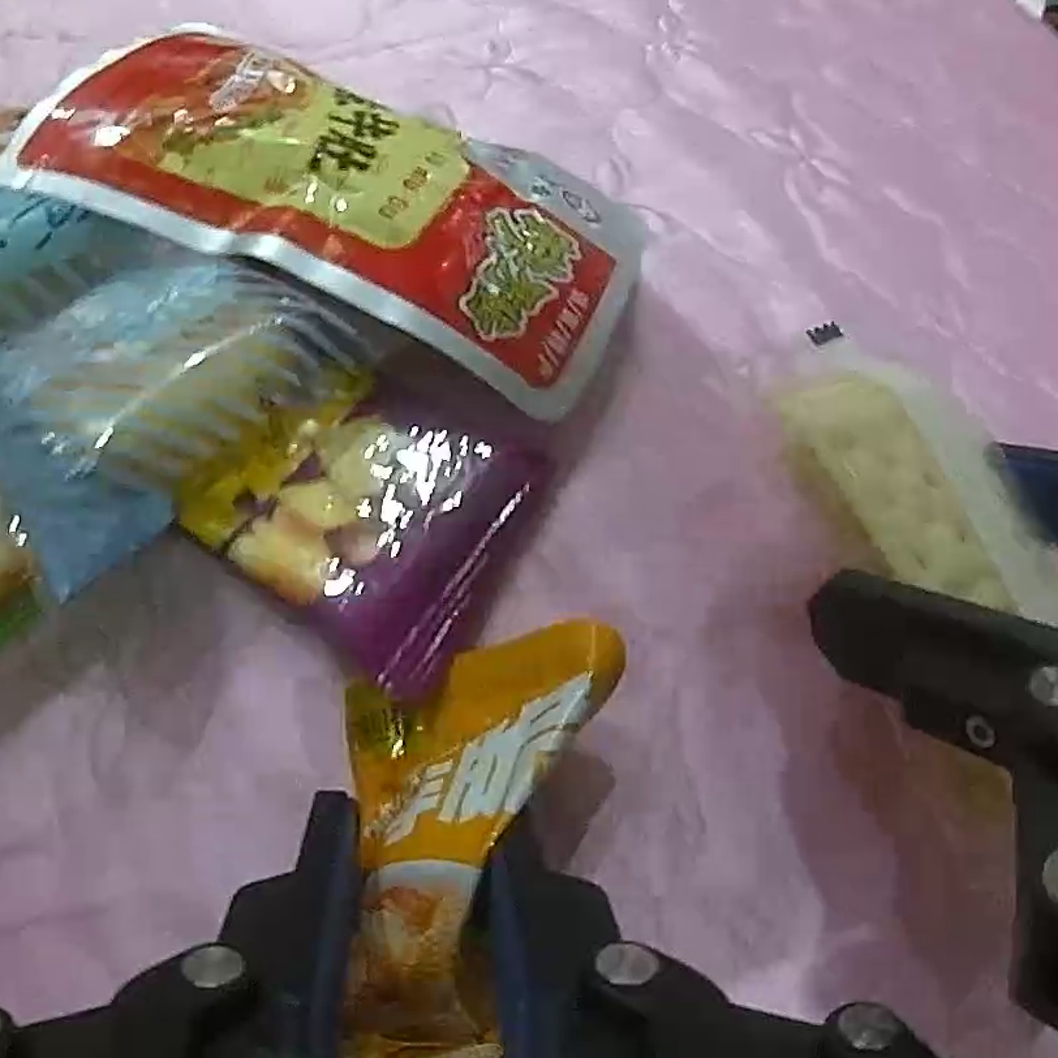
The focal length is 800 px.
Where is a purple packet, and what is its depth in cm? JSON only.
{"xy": [375, 514], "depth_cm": 13.5}
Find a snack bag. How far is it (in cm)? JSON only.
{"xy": [194, 137], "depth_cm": 14.1}
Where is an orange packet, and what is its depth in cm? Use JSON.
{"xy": [441, 778], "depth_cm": 11.7}
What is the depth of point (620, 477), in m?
0.149
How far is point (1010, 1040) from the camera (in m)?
0.105
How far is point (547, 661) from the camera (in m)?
0.118
